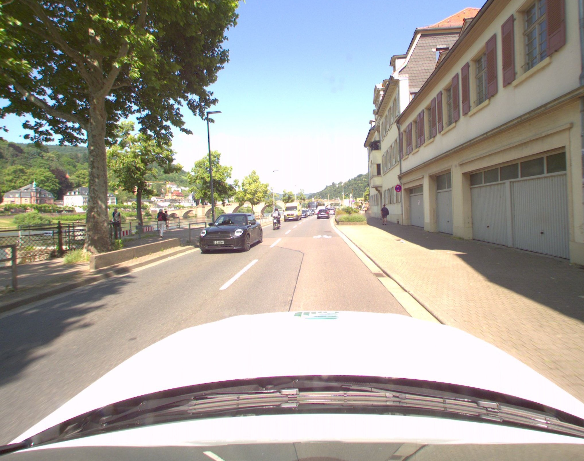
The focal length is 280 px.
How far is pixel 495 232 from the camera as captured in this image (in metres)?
9.51

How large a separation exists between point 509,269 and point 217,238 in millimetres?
8887

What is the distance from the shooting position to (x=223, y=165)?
110 feet

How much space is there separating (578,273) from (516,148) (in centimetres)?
405

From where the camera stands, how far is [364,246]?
10589 mm

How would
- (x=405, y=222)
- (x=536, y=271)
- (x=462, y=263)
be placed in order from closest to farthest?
(x=536, y=271), (x=462, y=263), (x=405, y=222)

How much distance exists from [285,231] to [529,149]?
552 inches

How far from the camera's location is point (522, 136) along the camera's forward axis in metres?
7.32

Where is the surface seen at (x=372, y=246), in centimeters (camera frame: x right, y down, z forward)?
(309, 57, 1051)

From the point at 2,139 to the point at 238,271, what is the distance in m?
11.7

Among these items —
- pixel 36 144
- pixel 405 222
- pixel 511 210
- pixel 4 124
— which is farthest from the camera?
pixel 405 222

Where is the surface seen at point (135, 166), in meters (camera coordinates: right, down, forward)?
(-11.18, -4.61, 20.66)

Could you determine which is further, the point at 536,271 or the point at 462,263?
the point at 462,263

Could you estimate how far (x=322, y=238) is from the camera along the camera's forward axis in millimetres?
14349

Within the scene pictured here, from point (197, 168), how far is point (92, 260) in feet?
82.1

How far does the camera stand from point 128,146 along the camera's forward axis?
20355mm

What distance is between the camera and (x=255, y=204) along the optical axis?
44.6 meters

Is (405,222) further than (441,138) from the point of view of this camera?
Yes

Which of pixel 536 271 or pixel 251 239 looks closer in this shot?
pixel 536 271

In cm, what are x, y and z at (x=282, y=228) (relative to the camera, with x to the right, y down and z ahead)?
(-65, -24, 2288)

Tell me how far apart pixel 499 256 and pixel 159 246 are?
434 inches

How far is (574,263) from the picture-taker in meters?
5.99

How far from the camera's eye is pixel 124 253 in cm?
870
